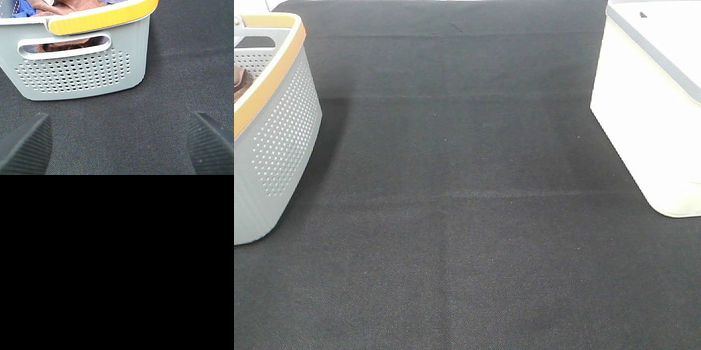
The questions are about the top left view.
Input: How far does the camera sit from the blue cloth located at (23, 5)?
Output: Somewhere near 48.0 cm.
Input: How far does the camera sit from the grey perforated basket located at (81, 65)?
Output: Somewhere near 35.3 cm.
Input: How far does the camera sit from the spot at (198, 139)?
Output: Somewhere near 11.0 cm.
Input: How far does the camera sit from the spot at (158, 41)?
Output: Somewhere near 50.5 cm.
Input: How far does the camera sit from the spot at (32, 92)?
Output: Somewhere near 40.3 cm.
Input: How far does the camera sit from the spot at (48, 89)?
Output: Somewhere near 39.5 cm.
